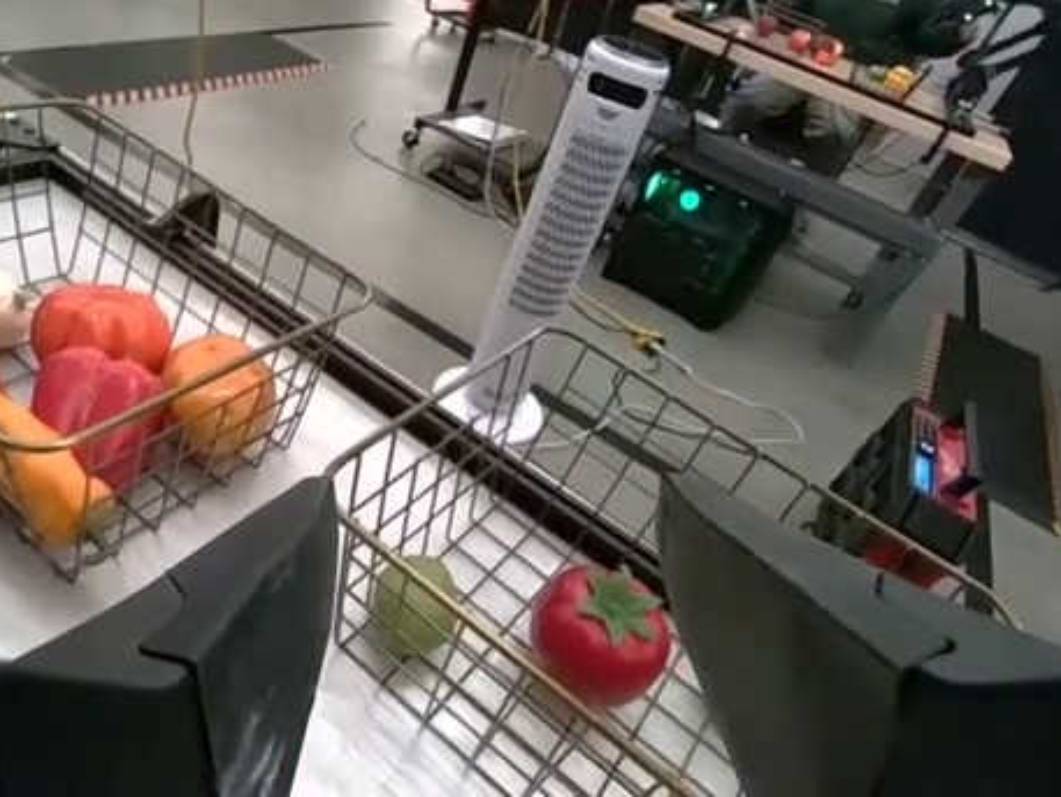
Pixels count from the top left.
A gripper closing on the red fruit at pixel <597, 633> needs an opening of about 7 cm.
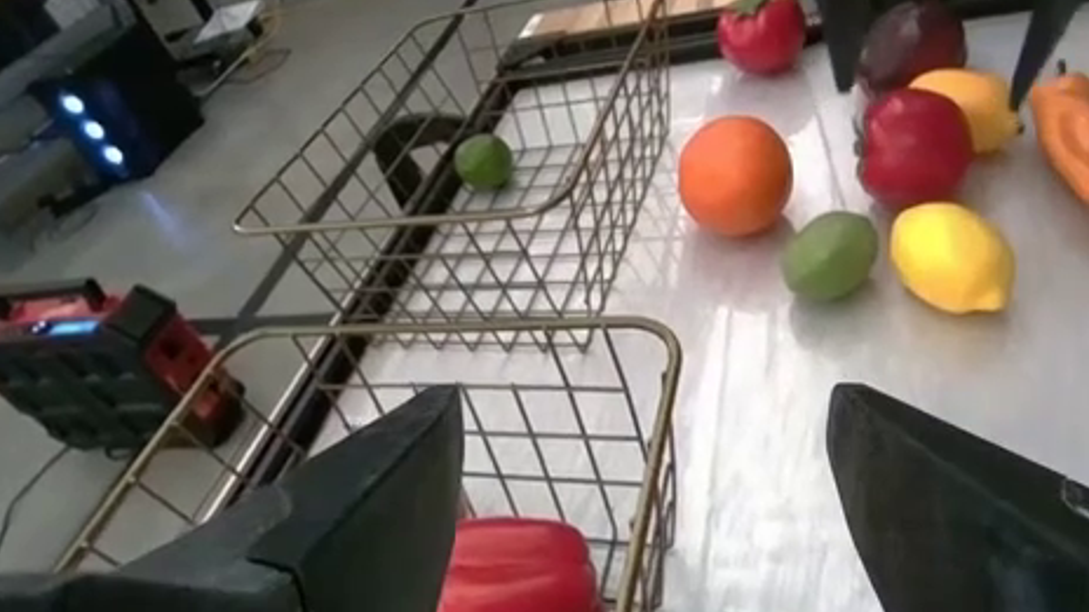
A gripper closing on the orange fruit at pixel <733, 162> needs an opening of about 7 cm.
